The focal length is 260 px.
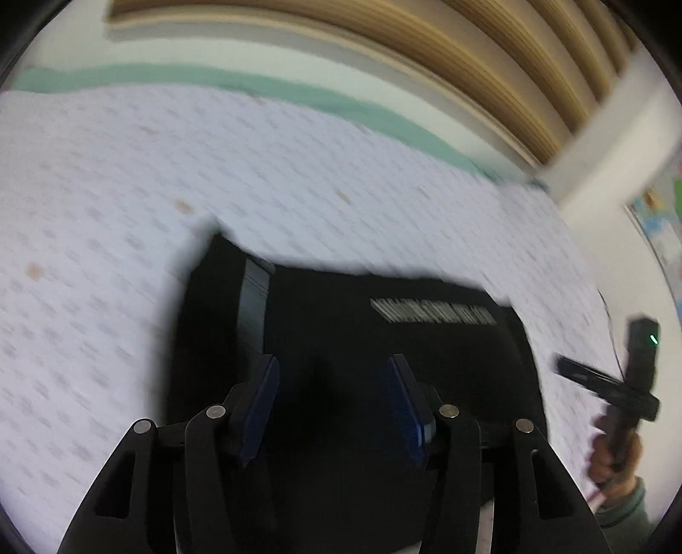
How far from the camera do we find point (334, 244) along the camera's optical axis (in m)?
0.402

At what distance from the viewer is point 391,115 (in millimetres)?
636

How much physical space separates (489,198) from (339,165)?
49.4cm

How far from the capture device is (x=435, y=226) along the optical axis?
542mm

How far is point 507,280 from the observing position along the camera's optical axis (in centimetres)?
57.0

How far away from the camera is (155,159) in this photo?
13.12 inches

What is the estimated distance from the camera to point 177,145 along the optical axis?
0.363m

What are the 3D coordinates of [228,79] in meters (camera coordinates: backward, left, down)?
(-0.462, 0.268, -0.525)

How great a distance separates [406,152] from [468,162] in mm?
295

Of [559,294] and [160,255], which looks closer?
[160,255]

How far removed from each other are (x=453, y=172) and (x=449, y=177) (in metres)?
0.042

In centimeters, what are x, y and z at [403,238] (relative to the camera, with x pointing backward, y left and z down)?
(-47.9, -12.8, -9.5)

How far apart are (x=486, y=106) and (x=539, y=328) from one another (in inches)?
26.40

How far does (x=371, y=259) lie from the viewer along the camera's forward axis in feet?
1.368

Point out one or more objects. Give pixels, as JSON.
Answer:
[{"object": "white bed cover", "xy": [107, 212]}, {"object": "wooden slatted headboard", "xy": [468, 56]}, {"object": "folded black garment", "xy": [361, 341]}]

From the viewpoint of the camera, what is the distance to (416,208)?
0.539m

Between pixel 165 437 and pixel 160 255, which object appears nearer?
pixel 165 437

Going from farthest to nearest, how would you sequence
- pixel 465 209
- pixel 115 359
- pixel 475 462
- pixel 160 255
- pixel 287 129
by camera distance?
pixel 465 209 → pixel 287 129 → pixel 160 255 → pixel 115 359 → pixel 475 462
